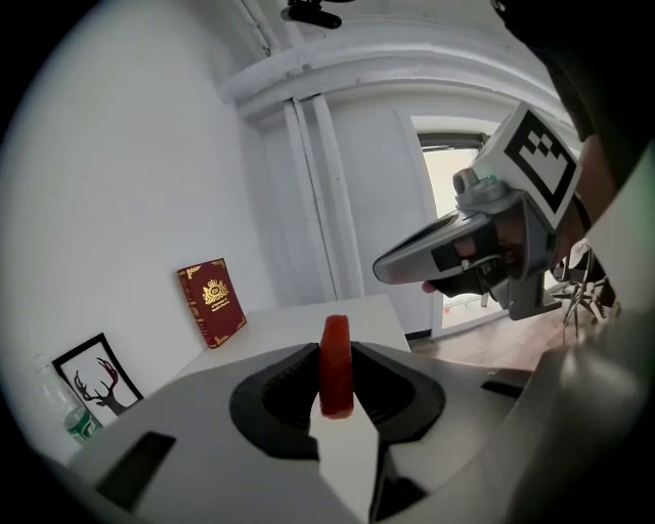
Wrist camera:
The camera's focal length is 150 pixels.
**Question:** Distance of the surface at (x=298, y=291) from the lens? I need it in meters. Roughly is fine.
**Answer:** 1.21 meters

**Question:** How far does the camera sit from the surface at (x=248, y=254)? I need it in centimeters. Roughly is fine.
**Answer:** 72 centimeters

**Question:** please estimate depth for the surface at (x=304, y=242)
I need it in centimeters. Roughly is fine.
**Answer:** 115 centimeters

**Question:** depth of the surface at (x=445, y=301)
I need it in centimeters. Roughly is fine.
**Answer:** 129 centimeters

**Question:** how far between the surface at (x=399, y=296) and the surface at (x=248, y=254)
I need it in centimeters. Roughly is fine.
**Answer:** 106 centimeters

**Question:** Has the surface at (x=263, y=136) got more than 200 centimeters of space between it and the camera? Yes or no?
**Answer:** No

